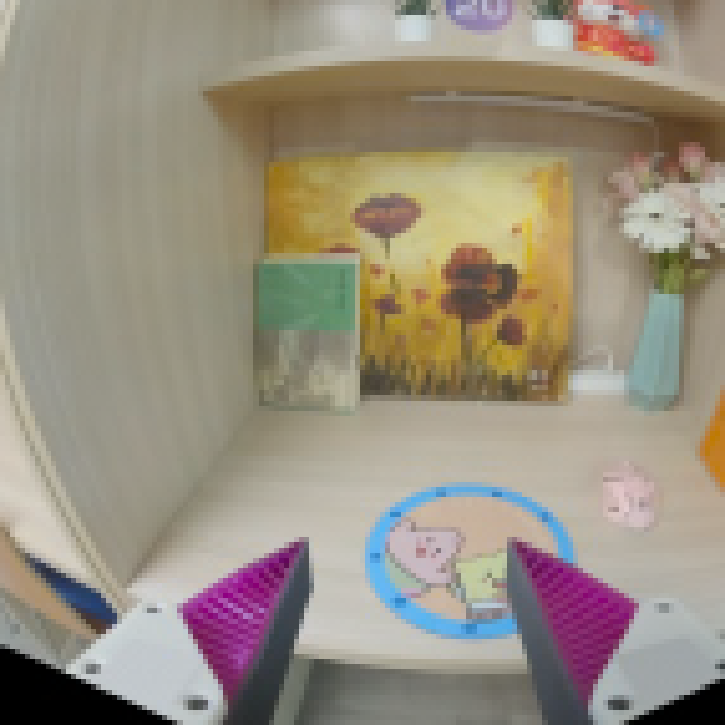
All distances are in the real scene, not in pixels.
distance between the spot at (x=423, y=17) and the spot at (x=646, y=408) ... 66.8 cm
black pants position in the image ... Not found
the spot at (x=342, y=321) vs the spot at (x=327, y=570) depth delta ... 27.1 cm
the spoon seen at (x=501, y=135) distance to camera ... Not found
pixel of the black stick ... Not in view
